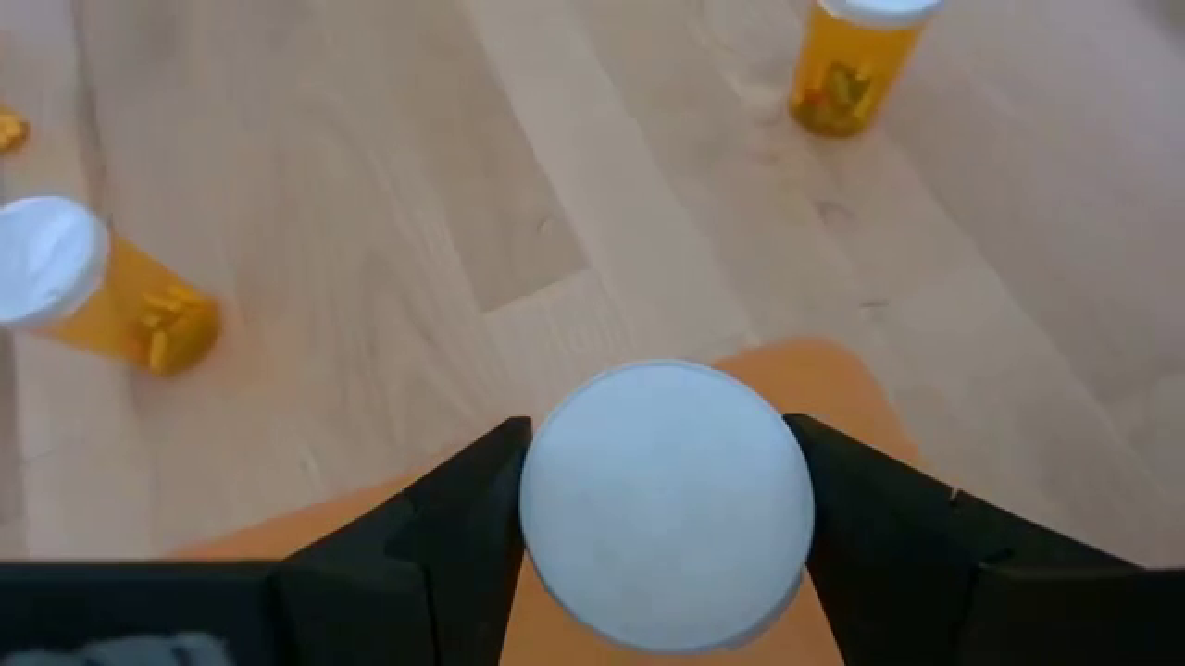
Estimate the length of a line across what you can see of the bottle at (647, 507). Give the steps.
Actual size: about 4.4 cm
Edge pixels: (519, 507), (813, 507)
Size in the image = 813 - 519 = 294 px
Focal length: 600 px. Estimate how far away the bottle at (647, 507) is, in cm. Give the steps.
Distance = focal length * actual size / size in the image = 600 * 4.4 / 294 = 9.0 cm
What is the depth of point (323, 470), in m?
0.220
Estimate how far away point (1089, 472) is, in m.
0.199
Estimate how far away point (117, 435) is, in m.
0.231
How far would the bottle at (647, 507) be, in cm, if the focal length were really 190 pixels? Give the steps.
Distance = focal length * actual size / size in the image = 190 * 4.4 / 294 = 2.8 cm
